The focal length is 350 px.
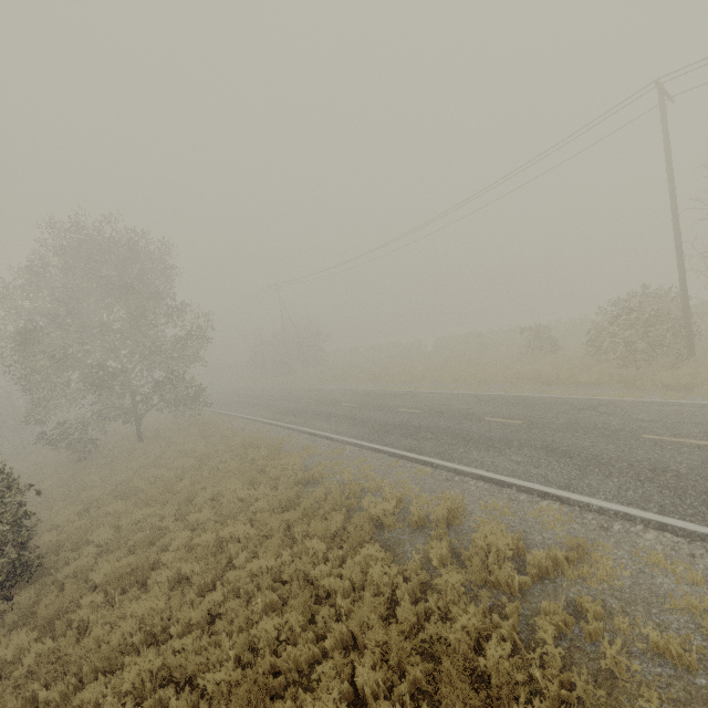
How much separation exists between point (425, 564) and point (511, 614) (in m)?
1.93

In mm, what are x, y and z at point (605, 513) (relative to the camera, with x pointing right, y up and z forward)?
(5285, -3357, 7434)

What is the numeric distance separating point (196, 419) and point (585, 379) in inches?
1027

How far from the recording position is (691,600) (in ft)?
16.0

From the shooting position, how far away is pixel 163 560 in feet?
29.1

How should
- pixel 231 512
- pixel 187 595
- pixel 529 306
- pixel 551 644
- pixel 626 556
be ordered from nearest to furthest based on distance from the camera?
pixel 551 644
pixel 626 556
pixel 187 595
pixel 231 512
pixel 529 306

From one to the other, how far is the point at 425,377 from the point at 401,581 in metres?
18.9

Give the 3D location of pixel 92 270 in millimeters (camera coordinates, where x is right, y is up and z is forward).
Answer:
(-14227, 4542, 19250)

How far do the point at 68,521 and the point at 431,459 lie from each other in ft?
42.3

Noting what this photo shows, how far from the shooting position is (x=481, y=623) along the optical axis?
557 centimetres

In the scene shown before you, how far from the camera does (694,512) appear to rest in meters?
6.76

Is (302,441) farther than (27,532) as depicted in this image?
Yes

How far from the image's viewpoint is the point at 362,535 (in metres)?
8.11

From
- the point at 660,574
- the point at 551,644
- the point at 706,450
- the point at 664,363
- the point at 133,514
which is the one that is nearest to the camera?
the point at 551,644

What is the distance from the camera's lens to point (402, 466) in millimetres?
11945

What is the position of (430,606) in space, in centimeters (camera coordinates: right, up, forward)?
(135, -444, 622)

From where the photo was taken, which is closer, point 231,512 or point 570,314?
point 231,512

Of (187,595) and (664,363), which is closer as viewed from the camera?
(187,595)

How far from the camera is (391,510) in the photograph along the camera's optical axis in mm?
8508

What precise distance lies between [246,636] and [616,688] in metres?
5.66

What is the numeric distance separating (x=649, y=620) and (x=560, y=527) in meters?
2.31

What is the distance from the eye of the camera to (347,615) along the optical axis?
21.5 feet
